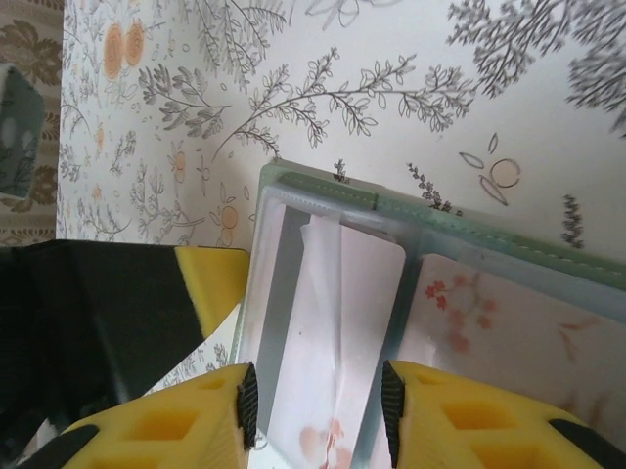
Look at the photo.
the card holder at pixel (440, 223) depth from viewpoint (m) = 0.11
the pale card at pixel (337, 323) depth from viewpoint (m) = 0.12
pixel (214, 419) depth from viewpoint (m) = 0.06
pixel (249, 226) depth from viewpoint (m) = 0.17
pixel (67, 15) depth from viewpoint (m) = 0.36
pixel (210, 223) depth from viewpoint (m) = 0.20
